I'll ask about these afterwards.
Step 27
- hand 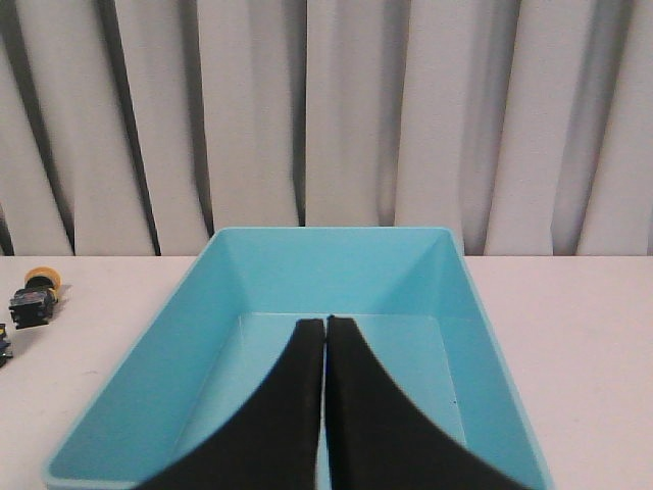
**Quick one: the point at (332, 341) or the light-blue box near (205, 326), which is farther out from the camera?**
The light-blue box near (205, 326) lies farther out.

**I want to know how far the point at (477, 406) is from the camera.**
Somewhere near 35.9 cm.

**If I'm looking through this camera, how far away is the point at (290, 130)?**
Somewhere near 62.6 cm.

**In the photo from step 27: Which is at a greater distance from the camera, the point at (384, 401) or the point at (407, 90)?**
The point at (407, 90) is further.

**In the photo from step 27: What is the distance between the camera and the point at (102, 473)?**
I'd say 28.9 cm.

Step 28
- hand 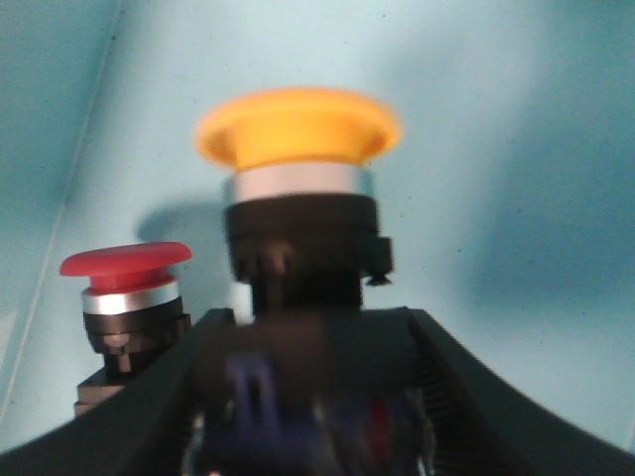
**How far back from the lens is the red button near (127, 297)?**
The camera is 15.2 cm from the red button near (127, 297).

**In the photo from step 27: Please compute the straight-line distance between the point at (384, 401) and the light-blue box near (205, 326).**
40.5 cm or so.

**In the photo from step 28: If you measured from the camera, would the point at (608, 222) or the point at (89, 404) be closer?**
The point at (89, 404) is closest.

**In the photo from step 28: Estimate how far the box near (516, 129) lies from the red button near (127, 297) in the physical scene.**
Looks like 15.3 cm.

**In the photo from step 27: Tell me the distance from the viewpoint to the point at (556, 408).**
Roughly 42.0 cm from the viewpoint.

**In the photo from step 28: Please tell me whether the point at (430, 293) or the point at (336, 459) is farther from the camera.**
The point at (430, 293) is the more distant one.

